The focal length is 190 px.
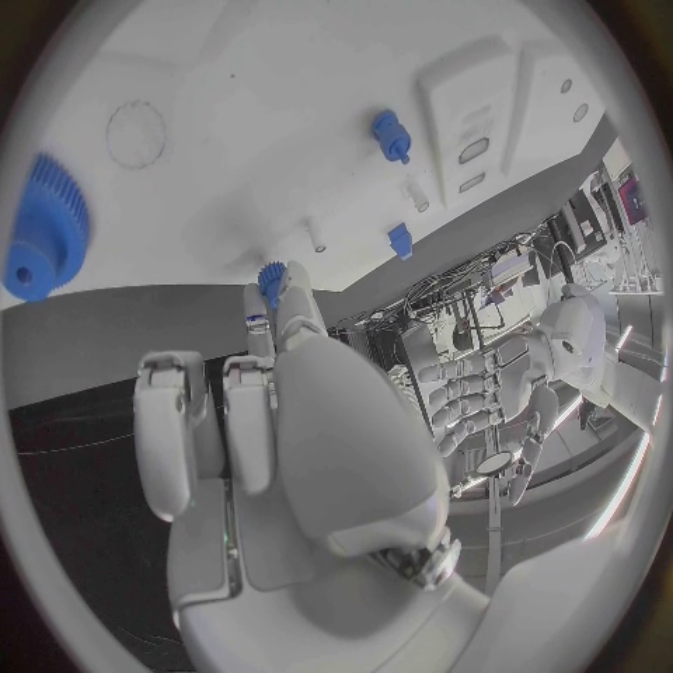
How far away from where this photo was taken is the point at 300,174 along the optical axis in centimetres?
7.9

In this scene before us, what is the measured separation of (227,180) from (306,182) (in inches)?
1.55

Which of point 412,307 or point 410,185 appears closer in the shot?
point 410,185

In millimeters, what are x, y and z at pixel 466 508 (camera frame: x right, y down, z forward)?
(2216, 2258, 2151)

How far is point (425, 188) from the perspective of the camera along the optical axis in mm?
116

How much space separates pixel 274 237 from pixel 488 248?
552 mm

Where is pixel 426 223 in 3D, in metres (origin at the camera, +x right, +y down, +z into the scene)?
(0.100, -0.095, 0.170)

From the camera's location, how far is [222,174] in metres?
0.060

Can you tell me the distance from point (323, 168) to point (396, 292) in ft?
1.437

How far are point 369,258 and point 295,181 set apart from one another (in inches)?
5.57

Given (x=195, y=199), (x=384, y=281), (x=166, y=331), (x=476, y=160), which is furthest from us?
(x=384, y=281)

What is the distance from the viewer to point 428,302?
59.7cm

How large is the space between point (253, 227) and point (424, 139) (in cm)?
10.6

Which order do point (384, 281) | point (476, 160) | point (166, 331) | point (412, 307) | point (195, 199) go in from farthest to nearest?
point (412, 307) → point (384, 281) → point (166, 331) → point (476, 160) → point (195, 199)

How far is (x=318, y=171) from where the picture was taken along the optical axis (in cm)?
8.1

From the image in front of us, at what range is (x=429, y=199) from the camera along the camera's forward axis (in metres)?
0.131

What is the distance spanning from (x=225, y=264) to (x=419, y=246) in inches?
9.27

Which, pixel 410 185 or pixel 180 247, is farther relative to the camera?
pixel 410 185

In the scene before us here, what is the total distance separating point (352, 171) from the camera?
0.088m

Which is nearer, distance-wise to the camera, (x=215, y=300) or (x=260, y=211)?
(x=260, y=211)

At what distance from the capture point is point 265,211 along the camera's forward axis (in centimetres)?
9.1

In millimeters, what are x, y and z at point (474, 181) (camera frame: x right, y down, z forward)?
(114, -99, 105)

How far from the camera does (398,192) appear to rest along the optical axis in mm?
115
